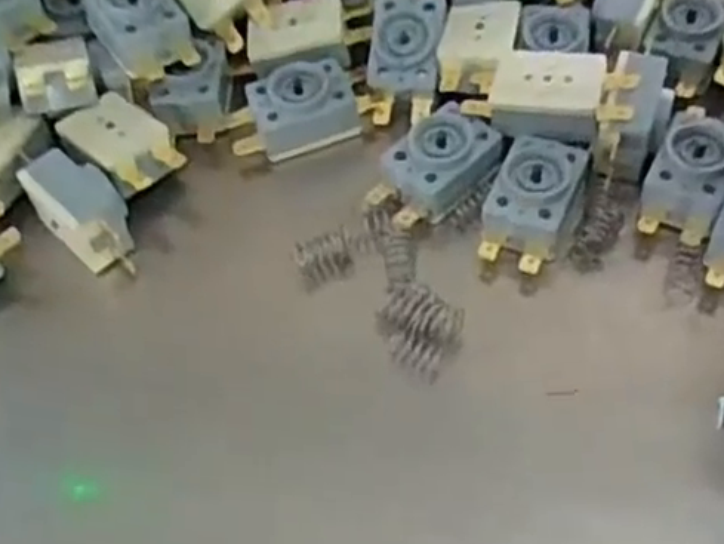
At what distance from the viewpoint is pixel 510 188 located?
0.327 m

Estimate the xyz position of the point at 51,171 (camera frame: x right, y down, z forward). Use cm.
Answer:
(-10.8, -3.5, 34.8)

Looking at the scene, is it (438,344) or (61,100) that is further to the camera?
(61,100)

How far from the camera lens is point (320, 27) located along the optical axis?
37.9 centimetres

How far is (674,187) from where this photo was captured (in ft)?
1.065

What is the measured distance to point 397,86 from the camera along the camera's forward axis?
0.371m

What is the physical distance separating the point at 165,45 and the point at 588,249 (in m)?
0.170

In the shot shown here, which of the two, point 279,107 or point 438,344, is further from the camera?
point 279,107

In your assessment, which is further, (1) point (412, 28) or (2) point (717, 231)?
(1) point (412, 28)

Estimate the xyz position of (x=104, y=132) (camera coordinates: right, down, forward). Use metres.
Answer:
(-0.092, -0.050, 0.357)

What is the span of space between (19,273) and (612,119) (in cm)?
21.6

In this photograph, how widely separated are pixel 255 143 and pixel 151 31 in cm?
5.4

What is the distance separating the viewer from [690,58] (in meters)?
0.358

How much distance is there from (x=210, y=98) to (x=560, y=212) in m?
0.141

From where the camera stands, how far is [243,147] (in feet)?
1.210

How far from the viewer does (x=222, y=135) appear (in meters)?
0.380

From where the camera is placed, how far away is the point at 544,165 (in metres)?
0.330

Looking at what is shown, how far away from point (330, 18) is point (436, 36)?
43 millimetres

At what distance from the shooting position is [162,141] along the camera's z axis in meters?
0.358

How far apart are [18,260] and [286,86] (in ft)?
0.379

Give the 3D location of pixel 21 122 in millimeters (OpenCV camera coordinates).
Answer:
(-124, -55, 365)
